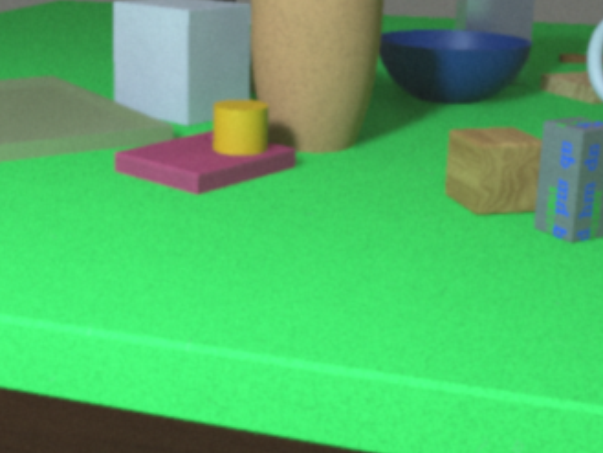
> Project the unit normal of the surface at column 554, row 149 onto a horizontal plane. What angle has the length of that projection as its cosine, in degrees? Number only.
0
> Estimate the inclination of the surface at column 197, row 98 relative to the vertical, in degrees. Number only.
0
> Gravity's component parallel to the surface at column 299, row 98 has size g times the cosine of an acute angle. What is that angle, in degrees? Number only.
10
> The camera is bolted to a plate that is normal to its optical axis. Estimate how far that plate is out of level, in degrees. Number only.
72
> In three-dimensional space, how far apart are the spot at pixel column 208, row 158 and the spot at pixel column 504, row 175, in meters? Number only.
0.157
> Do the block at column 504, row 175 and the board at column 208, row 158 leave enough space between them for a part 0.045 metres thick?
Yes.
